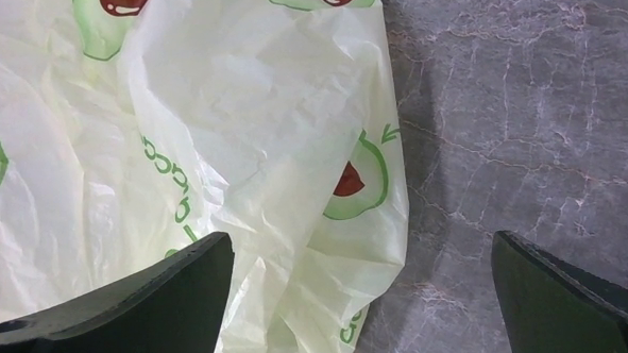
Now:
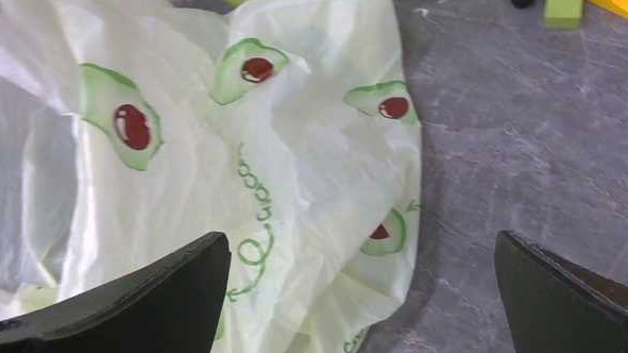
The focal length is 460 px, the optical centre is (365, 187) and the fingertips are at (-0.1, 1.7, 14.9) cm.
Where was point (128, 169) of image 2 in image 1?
out of view
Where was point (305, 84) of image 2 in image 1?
out of view
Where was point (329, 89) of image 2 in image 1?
out of view
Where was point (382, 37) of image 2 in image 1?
out of view
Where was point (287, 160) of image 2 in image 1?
[183, 132]
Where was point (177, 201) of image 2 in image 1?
[69, 224]
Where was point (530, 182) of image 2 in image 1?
[559, 47]
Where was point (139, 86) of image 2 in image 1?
out of view
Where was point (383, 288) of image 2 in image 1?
[372, 253]
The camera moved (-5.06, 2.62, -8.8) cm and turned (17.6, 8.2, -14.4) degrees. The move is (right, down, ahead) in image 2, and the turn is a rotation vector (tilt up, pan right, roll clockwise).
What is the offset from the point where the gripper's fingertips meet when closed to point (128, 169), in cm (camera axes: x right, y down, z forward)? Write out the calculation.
Match in image 1: out of view, so can't triangulate
Depth by eye ≈ 21.0 cm
Right of the camera = (x - centre x) * depth / focal length = (128 - 365) * 21.0 / 460 = -10.8 cm
Down from the camera = (y - centre y) * depth / focal length = (169 - 187) * 21.0 / 460 = -0.8 cm
Offset = (right, down, depth) - fingertips = (-10.8, -0.8, 21.0) - (-0.1, 1.7, 14.9) = (-10.7, -2.5, 6.1) cm
Would the fingertips close on that exact spot? no
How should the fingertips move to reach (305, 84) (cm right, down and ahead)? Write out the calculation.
Match in image 1: out of view, so can't triangulate
Depth by eye ≈ 29.8 cm
Right of the camera = (x - centre x) * depth / focal length = (305 - 365) * 29.8 / 460 = -3.9 cm
Down from the camera = (y - centre y) * depth / focal length = (84 - 187) * 29.8 / 460 = -6.7 cm
Offset = (right, down, depth) - fingertips = (-3.9, -6.7, 29.8) - (-0.1, 1.7, 14.9) = (-3.8, -8.4, 14.9) cm
Would the fingertips close on that exact spot? no
